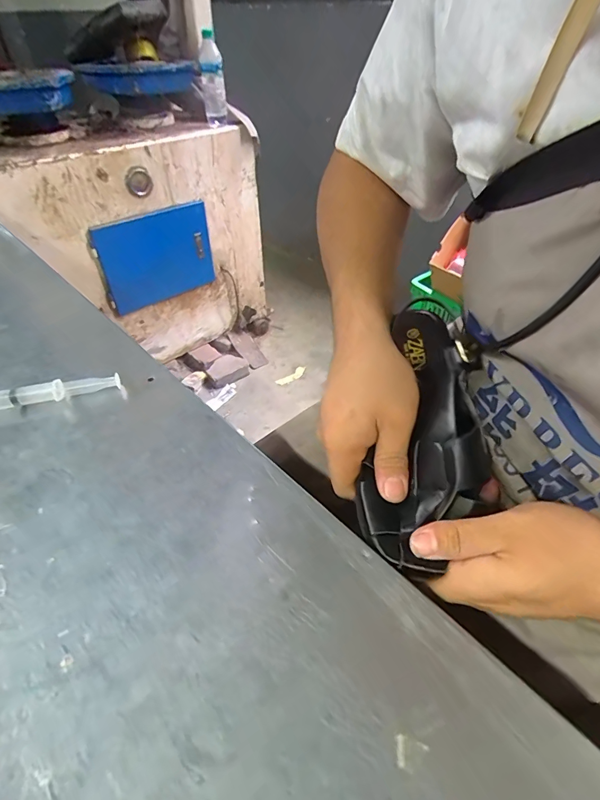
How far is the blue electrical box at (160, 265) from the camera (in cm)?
127.7
